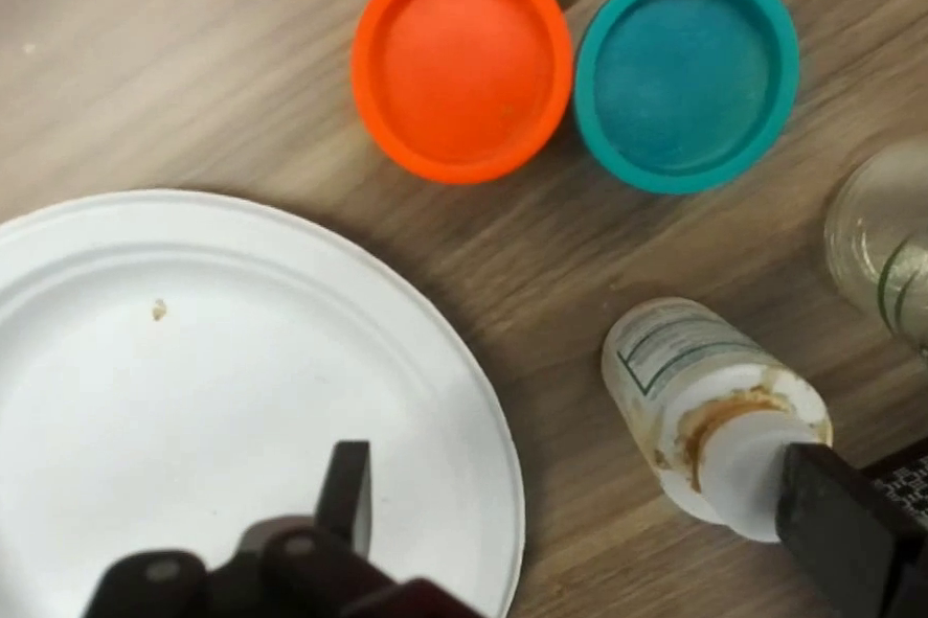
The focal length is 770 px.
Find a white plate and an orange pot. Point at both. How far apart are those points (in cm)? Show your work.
White plate: pixel (129, 420), depth ≈ 26.3 cm
Orange pot: pixel (461, 82), depth ≈ 17.9 cm
Difference in the image plane ≈ 14.0 cm
Depth difference = 26.3 − 17.9 = 8.4 cm
Total distance = √(difference in the image plane² + depth difference²) = √(14.0² + 8.4²) = 16.3 cm
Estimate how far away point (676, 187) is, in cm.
18.2
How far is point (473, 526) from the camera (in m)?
0.262
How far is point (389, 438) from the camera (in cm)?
26.2
